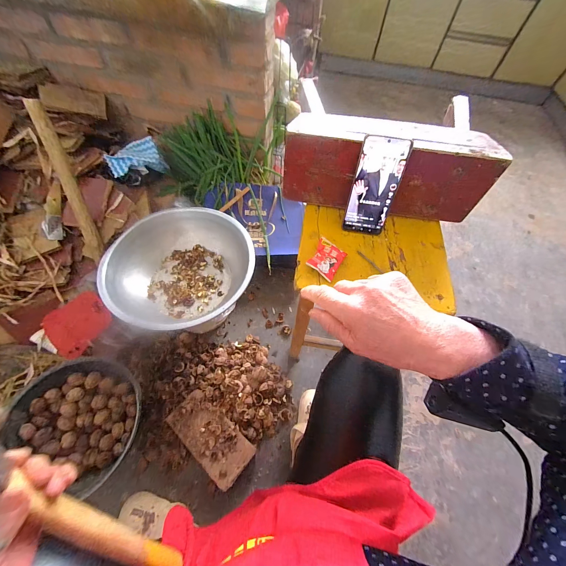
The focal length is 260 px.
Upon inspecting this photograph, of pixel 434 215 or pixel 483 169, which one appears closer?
pixel 483 169

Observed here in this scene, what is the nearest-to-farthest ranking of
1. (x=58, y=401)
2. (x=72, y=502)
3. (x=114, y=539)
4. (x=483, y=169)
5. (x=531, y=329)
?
(x=72, y=502) < (x=114, y=539) < (x=483, y=169) < (x=58, y=401) < (x=531, y=329)

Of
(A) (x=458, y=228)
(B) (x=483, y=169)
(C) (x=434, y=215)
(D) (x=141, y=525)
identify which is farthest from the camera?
(A) (x=458, y=228)

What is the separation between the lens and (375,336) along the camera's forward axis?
0.23 m

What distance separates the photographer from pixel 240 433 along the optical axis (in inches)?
27.33

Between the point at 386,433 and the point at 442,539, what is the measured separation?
0.51 m

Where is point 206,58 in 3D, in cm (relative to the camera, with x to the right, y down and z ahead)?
(-21.2, -62.1, 71.5)

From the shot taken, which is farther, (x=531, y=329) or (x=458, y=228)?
(x=458, y=228)

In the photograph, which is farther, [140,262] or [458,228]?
[458,228]

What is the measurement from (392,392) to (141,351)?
2.421 ft

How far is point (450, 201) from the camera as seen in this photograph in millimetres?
485

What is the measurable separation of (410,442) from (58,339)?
1.10 metres

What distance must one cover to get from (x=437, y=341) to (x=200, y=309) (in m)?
0.61

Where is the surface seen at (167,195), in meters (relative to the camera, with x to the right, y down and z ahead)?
(-0.426, -0.322, 0.949)

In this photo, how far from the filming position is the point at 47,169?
80.2 cm

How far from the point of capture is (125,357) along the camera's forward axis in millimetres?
808

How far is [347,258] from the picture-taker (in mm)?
468

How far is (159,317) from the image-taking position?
0.69 metres

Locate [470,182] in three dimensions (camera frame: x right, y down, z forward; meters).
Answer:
(0.324, -0.175, 0.447)

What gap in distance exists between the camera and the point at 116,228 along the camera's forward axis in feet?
2.67

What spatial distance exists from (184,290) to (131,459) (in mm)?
475

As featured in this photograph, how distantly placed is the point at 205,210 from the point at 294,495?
709mm

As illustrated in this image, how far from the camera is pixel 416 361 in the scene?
8.66 inches
